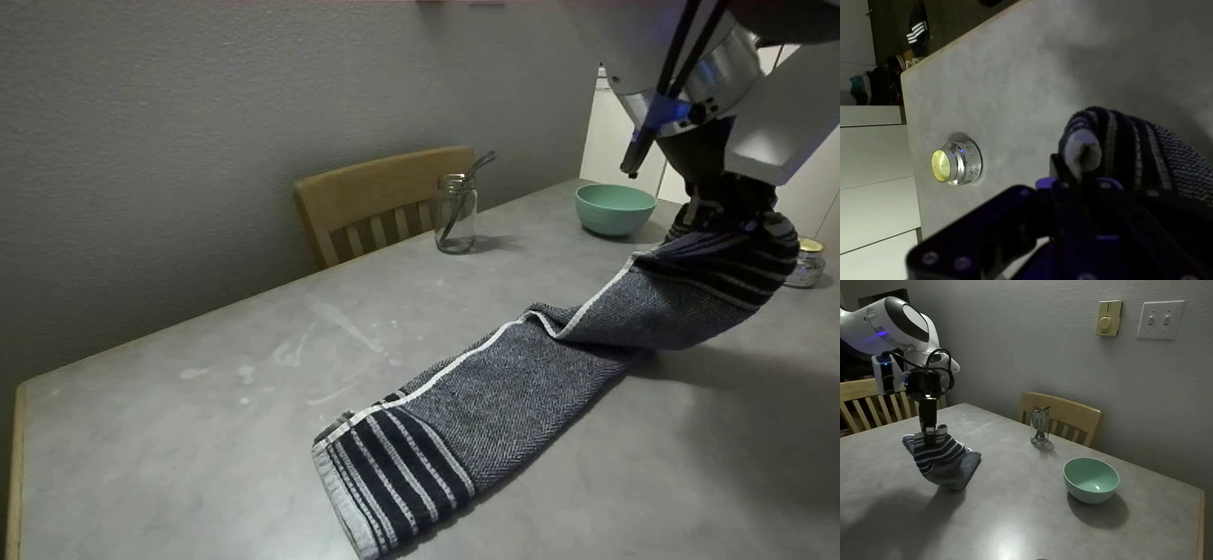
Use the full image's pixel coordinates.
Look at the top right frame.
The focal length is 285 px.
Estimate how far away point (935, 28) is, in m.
2.066
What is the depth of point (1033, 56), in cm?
40.7
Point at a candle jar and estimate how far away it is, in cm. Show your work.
Position in the image: (959, 162)
Endpoints: (932, 167), (982, 157)
Size in the image = sqrt((982 - 932)^2 + (167 - 157)^2) = 51 px
Actual size: about 8.7 cm
Distance from the camera = focal length * actual size / size in the image = 285 * 8.7 / 51 = 48.6 cm
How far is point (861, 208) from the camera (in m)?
2.263
